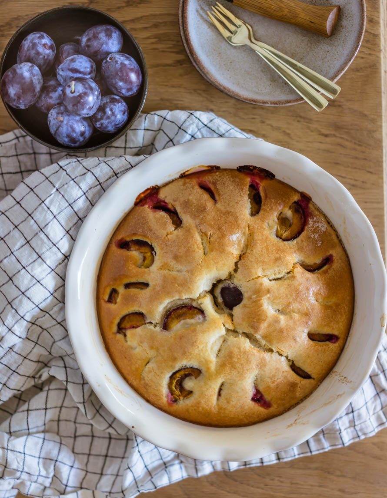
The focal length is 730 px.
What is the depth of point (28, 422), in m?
0.74
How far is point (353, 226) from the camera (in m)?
0.66
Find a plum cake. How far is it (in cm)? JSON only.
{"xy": [224, 297], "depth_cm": 66.4}
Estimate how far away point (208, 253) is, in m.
0.66
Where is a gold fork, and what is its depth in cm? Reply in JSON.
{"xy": [275, 58], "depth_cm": 71.1}
